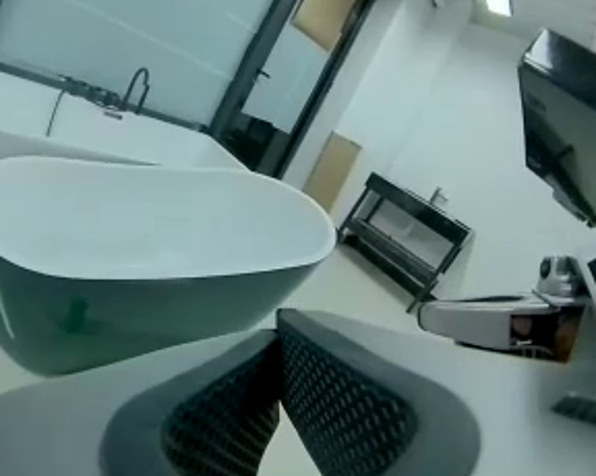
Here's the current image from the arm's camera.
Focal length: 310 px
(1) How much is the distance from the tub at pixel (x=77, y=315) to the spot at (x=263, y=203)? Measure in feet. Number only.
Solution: 3.0
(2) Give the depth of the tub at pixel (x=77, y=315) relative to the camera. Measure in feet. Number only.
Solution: 2.1
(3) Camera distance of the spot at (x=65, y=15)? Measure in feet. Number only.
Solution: 3.5
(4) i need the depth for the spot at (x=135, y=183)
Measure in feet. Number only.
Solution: 3.5
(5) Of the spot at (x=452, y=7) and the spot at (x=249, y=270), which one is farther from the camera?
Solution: spot at (x=452, y=7)
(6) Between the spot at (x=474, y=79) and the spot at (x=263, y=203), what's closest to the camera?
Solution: spot at (x=263, y=203)
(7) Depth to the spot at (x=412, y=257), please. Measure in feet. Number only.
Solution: 9.1
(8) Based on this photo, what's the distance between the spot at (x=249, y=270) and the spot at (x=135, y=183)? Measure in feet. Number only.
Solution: 1.9
